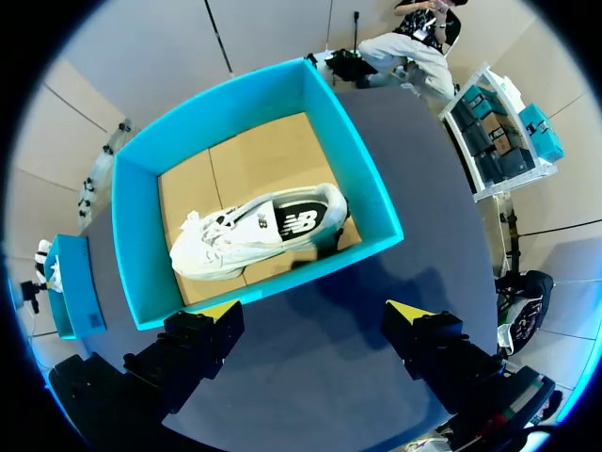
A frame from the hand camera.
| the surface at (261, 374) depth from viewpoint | 11.9 inches. |
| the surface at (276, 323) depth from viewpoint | 12.4 inches. |
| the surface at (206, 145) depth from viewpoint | 12.9 inches. |
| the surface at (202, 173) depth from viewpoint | 13.1 inches. |
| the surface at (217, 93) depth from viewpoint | 8.8 inches. |
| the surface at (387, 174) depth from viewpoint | 13.9 inches. |
